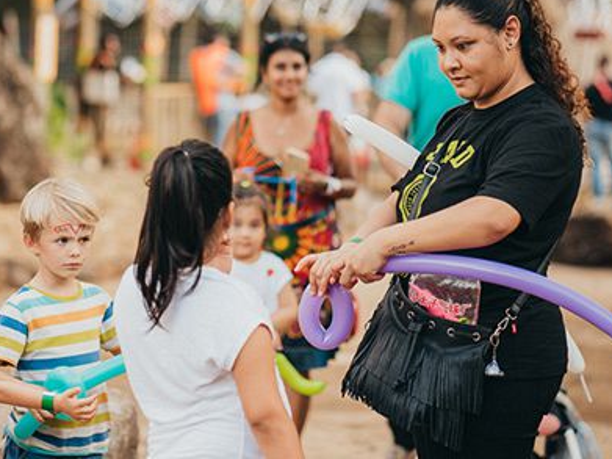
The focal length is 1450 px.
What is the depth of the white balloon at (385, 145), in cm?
362.1
